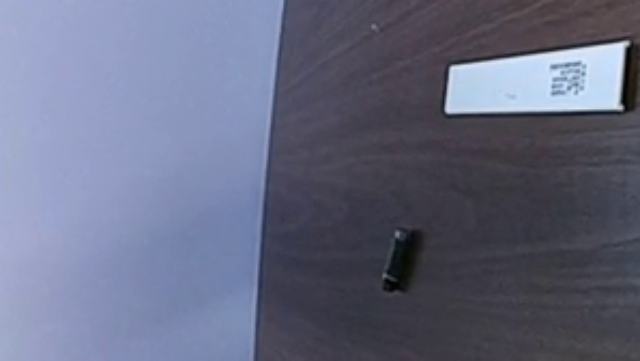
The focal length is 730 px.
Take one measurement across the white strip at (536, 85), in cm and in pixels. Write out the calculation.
Actual size ≈ 2.9 cm
Edges: (535, 54), (538, 112)
Size in pixels = √((538 − 535)² + (112 − 54)²) = 58 px
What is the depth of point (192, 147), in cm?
81.1
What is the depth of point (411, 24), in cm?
49.5
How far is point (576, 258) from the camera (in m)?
0.308
